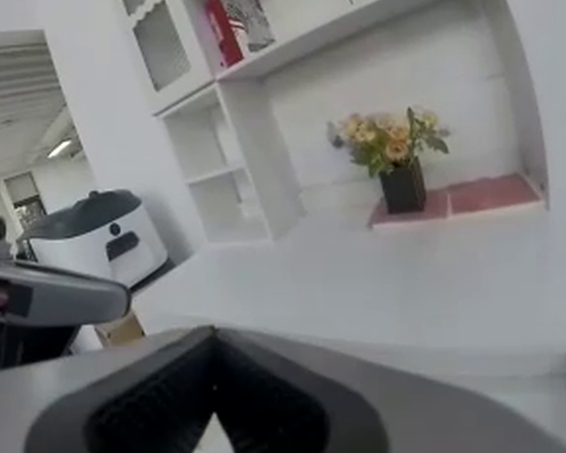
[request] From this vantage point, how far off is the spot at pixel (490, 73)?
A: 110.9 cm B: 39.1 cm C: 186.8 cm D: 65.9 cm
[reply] D
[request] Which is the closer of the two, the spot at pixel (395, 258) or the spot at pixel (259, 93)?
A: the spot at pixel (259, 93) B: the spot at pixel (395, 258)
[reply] B
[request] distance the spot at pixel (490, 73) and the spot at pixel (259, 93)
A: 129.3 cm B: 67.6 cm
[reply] B
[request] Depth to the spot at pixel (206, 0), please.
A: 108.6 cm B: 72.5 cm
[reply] B
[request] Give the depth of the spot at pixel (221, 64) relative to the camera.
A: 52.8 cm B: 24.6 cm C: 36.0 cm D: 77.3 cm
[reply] D
